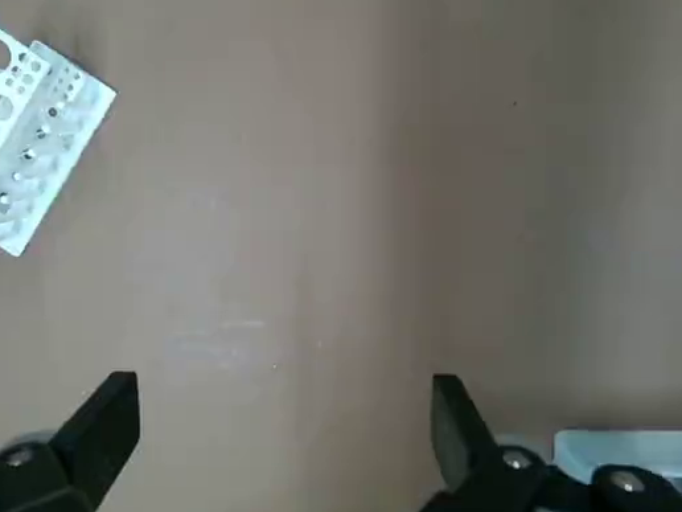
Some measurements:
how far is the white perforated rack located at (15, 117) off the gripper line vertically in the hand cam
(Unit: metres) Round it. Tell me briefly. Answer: Estimate: 0.10 m up.
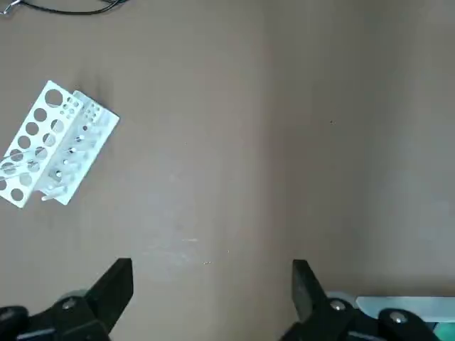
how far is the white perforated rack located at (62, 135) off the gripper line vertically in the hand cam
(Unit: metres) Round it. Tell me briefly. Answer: Estimate: 0.08 m up.
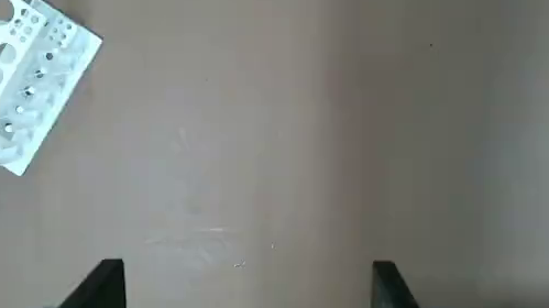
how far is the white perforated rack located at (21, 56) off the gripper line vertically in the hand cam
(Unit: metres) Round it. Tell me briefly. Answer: Estimate: 0.09 m up.
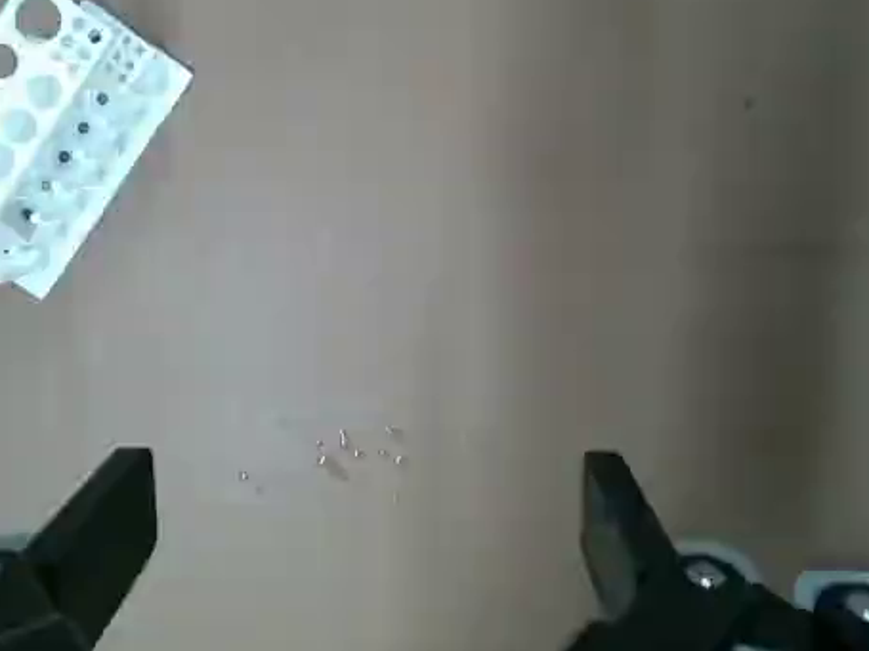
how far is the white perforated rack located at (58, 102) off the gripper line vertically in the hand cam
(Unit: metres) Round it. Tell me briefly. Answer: Estimate: 0.09 m up.
